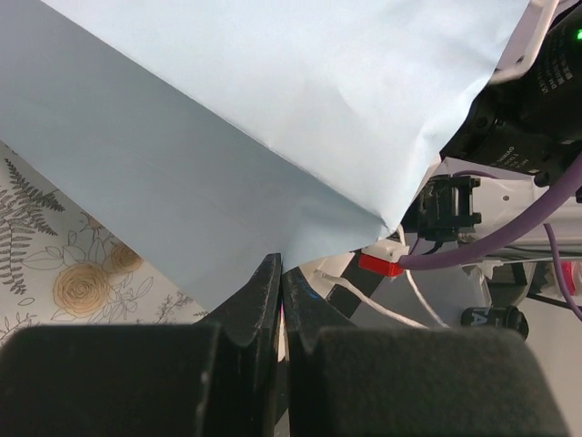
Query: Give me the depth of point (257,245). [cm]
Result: about 15.0 cm
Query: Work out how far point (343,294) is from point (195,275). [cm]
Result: about 34.8 cm
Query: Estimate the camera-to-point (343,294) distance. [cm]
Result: about 49.3 cm
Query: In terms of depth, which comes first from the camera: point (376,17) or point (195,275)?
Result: point (376,17)
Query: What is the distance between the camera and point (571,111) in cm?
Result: about 16.3 cm
